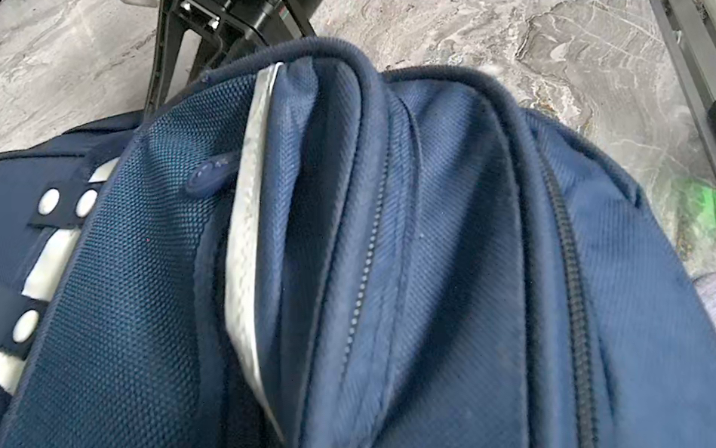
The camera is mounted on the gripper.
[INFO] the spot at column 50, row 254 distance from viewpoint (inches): 10.4
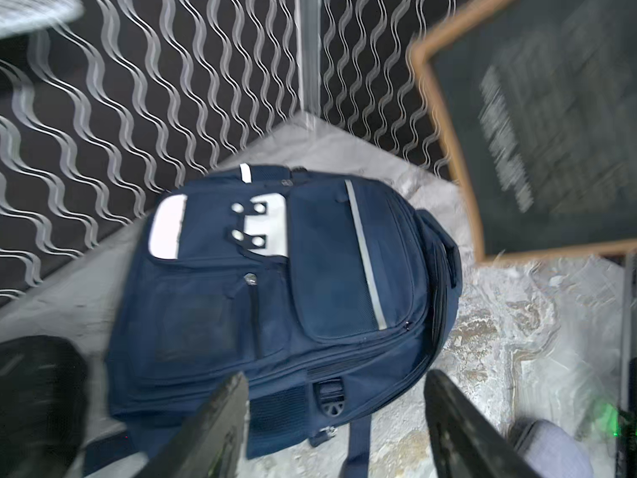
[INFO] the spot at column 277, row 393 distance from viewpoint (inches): 11.9
